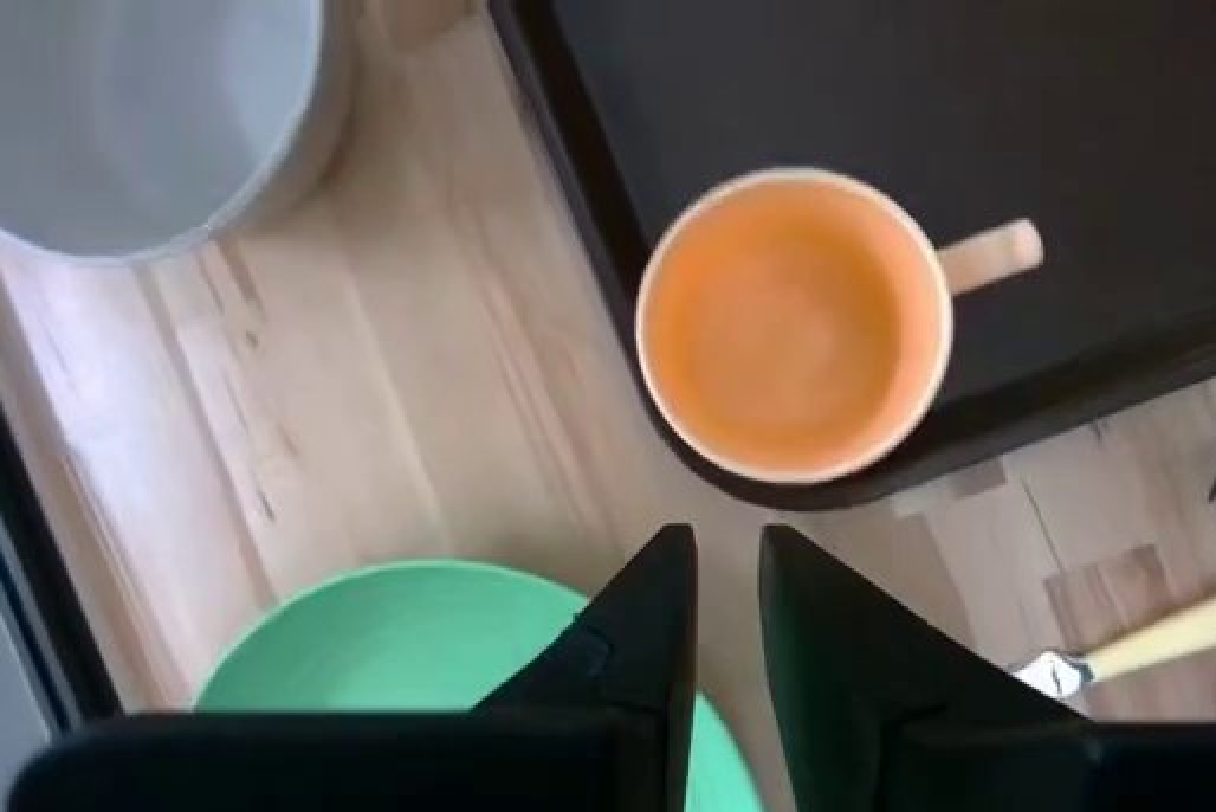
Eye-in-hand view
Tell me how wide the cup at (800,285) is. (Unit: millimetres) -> Around 86 millimeters across.
